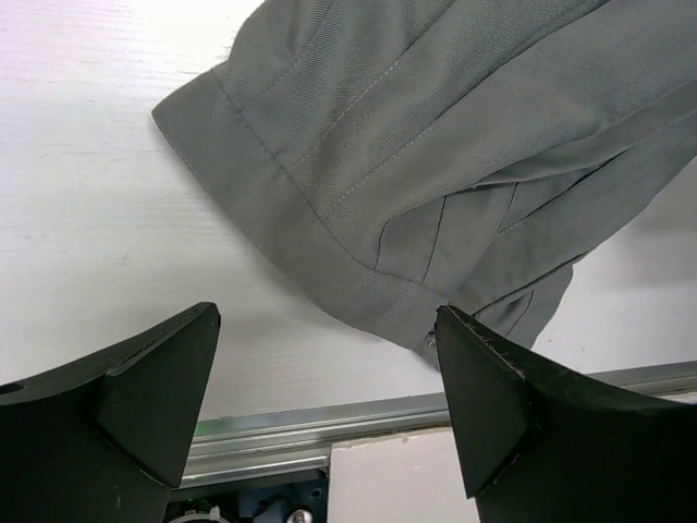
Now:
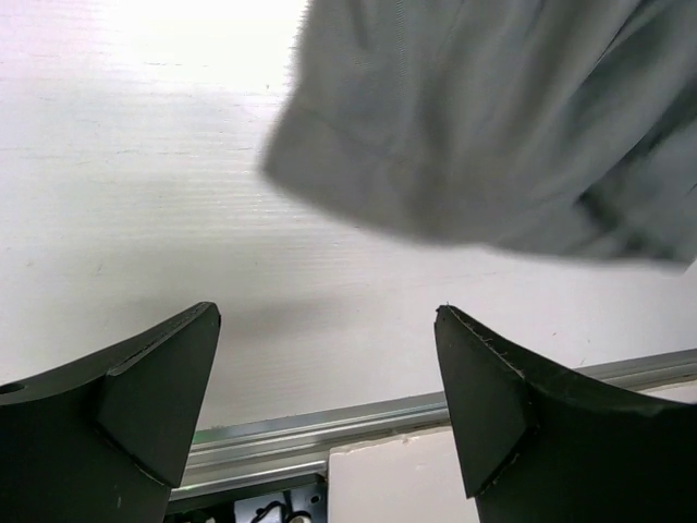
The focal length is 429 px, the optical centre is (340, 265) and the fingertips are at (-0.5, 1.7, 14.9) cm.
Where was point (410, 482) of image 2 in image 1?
[409, 481]
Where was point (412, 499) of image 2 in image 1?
[411, 499]
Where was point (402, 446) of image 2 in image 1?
[402, 444]
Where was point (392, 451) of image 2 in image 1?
[392, 449]
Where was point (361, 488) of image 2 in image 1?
[360, 485]
